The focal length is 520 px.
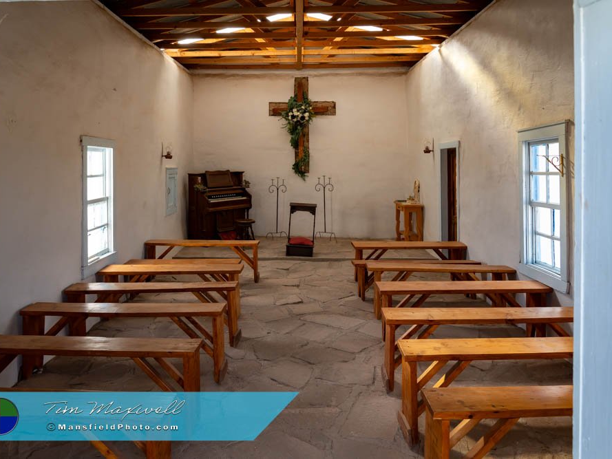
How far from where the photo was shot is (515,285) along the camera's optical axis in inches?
182

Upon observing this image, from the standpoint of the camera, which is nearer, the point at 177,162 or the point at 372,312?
the point at 372,312

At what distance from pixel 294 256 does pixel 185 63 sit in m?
4.10

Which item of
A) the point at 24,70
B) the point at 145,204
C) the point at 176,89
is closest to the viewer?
the point at 24,70

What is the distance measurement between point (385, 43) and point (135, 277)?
5.42 metres

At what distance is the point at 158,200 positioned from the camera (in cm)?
778

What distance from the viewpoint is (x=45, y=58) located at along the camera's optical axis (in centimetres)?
432

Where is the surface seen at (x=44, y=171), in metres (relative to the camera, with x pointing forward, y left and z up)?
(4.26, 2.16, 0.48)

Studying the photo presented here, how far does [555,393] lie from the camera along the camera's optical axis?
2442 mm

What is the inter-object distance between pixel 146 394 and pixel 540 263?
3929 millimetres

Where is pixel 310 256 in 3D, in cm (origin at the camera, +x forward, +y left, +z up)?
(849, -7, -44)

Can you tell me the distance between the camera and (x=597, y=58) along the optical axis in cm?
108

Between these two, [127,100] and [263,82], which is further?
[263,82]

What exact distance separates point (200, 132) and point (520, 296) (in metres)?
7.26

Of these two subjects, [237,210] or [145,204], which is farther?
[237,210]

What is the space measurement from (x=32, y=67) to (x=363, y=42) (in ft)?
17.8

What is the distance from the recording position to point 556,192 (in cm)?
470

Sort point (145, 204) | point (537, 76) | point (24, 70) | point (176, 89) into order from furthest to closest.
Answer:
point (176, 89), point (145, 204), point (537, 76), point (24, 70)

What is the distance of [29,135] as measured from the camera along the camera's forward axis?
403 cm

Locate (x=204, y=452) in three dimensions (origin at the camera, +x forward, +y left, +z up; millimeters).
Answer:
(2839, 554, -1221)

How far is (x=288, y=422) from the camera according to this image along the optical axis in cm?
318

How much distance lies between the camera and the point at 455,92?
7241 millimetres

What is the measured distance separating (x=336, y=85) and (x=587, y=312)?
9.81 meters
